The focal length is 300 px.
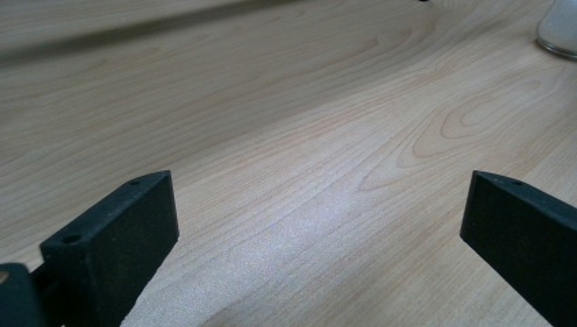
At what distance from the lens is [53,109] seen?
24.9cm

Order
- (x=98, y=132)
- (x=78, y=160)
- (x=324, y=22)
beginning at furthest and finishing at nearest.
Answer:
1. (x=324, y=22)
2. (x=98, y=132)
3. (x=78, y=160)

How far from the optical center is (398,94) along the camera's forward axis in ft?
0.96

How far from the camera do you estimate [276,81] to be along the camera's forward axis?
0.30m

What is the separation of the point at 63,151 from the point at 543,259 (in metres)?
0.27

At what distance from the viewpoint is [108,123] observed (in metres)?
0.24

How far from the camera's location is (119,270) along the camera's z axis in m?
0.07

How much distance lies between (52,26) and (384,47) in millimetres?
419

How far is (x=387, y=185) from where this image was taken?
206 mm

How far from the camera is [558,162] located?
0.763 ft

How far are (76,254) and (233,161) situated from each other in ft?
0.53

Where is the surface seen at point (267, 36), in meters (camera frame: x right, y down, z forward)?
(-0.027, -0.164, 0.379)

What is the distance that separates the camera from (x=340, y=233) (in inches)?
6.99

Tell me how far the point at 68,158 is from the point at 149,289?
0.414ft

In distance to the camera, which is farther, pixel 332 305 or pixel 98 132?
pixel 98 132

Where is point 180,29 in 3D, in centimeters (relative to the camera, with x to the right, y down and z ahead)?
(-14.0, -17.4, 38.1)

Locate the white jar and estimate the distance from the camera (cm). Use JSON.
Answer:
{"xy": [559, 26], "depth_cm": 37.0}
